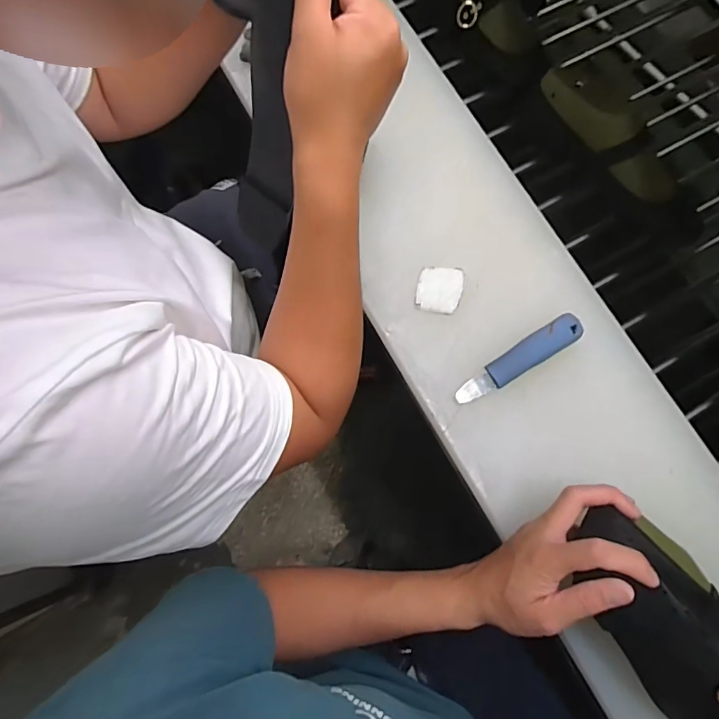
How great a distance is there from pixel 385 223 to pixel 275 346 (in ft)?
0.782

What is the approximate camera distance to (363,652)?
498 millimetres

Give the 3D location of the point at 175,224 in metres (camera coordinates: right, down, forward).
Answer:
(-0.211, -0.155, 0.522)

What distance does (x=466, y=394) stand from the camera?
0.488m

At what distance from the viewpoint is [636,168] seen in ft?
1.812

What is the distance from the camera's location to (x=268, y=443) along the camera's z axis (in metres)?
0.329

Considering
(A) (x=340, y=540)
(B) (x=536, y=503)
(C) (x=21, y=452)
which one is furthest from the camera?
(A) (x=340, y=540)

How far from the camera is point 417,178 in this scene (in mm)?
549

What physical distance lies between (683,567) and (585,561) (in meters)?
0.120

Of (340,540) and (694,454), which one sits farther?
(340,540)

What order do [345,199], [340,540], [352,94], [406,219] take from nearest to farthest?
[352,94]
[345,199]
[406,219]
[340,540]

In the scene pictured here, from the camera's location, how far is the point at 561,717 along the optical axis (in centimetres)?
53.5

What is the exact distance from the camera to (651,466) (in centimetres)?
48.5

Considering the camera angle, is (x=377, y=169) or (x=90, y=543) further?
(x=377, y=169)

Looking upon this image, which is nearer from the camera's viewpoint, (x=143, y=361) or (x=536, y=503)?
(x=143, y=361)

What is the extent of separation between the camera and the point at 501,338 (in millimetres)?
506

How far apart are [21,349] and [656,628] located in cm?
48.2

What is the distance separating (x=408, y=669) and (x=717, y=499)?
1.259ft

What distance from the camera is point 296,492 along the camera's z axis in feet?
3.881

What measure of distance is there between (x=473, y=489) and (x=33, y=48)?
0.635m

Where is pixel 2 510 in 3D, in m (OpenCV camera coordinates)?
(-0.142, 0.060, 0.180)

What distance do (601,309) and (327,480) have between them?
0.843 m

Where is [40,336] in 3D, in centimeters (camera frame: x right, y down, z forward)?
(-13.3, -0.9, 18.9)
